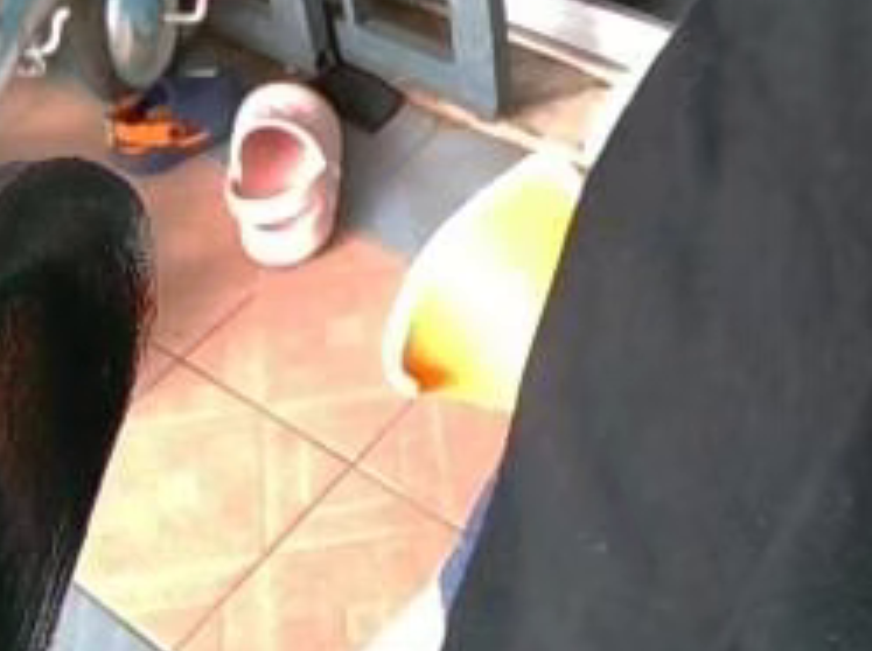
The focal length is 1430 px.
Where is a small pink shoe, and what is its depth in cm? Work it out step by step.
Pixel: (288, 141)
Opposite edges: (285, 82), (285, 264)
Span in the image = 264 - 82 = 182 px
Actual span: about 15.6 cm
Depth = focal length * actual span / span in the image = 1430 * 15.6 / 182 = 122.6 cm
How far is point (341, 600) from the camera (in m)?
0.973
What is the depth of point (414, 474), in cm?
103.5
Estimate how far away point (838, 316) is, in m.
0.130
